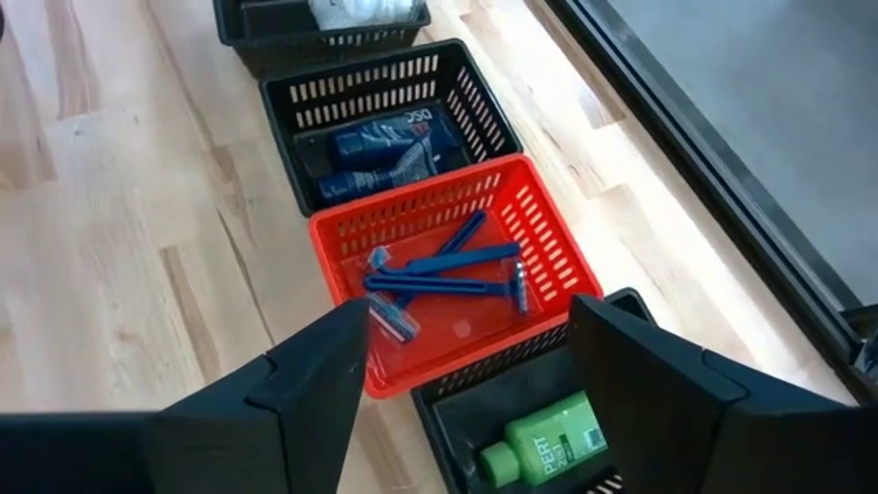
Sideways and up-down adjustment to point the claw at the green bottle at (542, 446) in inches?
right by 2.0 in / down by 5.7 in
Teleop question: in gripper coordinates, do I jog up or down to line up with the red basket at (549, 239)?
down
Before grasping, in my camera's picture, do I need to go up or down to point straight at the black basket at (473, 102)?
up
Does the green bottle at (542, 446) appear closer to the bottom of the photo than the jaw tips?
yes
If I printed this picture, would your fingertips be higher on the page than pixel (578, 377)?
yes
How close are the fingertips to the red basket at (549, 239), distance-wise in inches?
7.9 in
